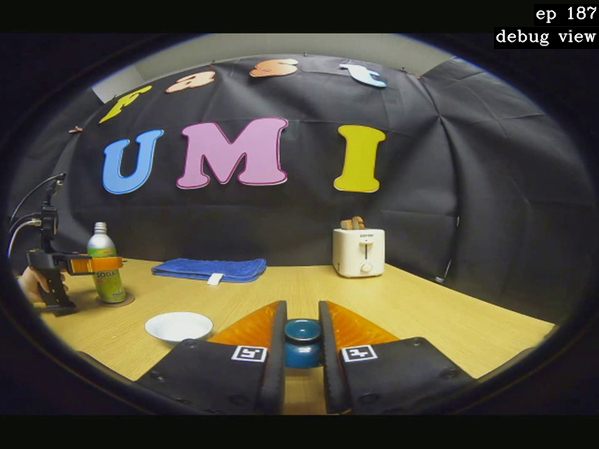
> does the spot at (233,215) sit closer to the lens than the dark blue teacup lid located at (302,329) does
No
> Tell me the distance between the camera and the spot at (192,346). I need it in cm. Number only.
5.6
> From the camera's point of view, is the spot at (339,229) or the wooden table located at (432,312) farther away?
spot at (339,229)
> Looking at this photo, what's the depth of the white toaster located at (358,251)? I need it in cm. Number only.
45.6
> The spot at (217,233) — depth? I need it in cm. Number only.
59.2
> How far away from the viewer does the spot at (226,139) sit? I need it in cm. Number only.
51.7
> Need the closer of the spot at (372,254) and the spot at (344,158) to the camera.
spot at (372,254)
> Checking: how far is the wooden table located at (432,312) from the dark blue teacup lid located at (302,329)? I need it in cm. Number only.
27.1
